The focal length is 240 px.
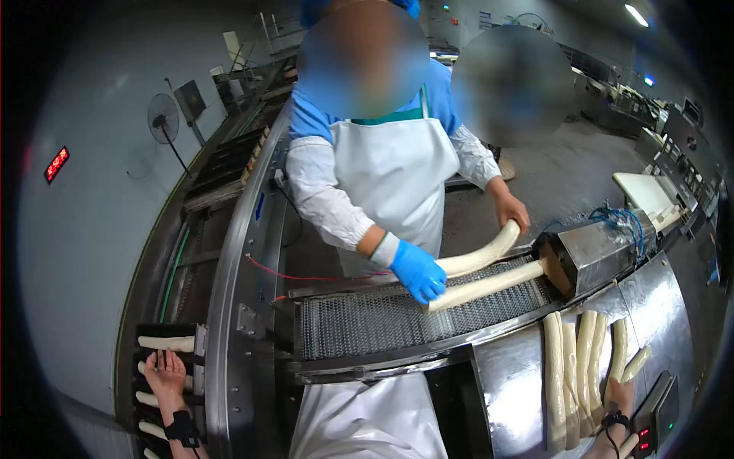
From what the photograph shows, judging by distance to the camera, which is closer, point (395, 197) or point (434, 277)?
point (434, 277)

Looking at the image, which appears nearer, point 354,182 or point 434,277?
point 434,277

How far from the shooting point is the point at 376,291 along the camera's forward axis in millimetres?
592

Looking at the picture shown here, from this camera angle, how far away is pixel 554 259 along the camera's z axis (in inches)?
19.98

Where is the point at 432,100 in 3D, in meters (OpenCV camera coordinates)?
(0.127, -0.312, 0.455)

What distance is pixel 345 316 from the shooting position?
550 millimetres

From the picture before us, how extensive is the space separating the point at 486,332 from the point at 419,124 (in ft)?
1.637

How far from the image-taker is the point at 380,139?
440 mm

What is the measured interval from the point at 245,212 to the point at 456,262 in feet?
2.331

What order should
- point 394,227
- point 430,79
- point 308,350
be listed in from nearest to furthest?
point 430,79
point 308,350
point 394,227

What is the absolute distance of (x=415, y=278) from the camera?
1.482 ft

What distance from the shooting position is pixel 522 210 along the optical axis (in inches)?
20.58

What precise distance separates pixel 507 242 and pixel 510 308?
0.170 m

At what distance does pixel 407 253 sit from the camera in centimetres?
45.2

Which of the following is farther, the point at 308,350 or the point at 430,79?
the point at 308,350

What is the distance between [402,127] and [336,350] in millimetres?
512

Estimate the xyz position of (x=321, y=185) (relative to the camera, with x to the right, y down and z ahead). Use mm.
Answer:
(-107, -105, 443)

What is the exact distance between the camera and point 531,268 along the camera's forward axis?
531mm

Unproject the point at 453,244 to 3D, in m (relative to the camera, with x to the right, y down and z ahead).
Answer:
(0.535, 0.036, 1.558)

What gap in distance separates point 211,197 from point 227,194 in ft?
0.313

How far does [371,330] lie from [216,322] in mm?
426

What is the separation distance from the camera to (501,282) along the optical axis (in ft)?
1.770

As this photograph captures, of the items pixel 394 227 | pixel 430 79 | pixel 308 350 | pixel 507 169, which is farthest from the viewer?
pixel 507 169
